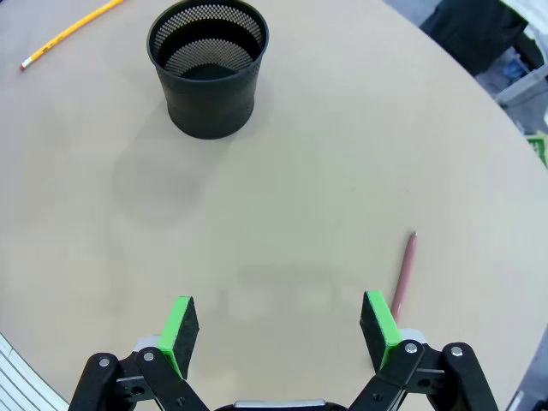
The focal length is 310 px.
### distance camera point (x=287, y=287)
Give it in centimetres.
It's 26.4 centimetres away.

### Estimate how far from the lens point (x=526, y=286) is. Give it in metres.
0.310 metres, roughly.

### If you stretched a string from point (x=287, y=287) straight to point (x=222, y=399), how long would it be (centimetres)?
It's about 11.9 centimetres.

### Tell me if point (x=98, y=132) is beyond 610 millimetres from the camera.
No.

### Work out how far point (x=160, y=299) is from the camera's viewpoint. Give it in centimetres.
That's 24.6 centimetres.

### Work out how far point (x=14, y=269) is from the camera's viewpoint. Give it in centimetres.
Its depth is about 22.4 centimetres.

